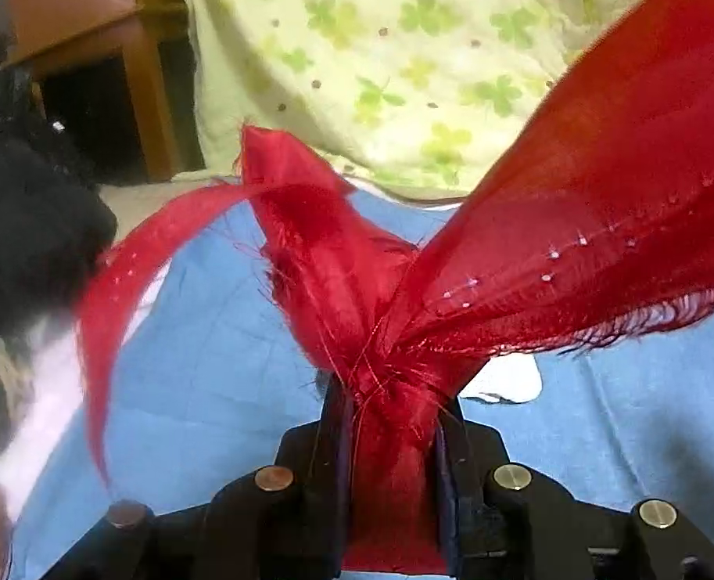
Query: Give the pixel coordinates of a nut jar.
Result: I can't see the nut jar here.
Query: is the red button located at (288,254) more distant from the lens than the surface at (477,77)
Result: This photo doesn't show any red button.
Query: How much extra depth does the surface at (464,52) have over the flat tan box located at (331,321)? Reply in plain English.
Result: I can't see the flat tan box here.
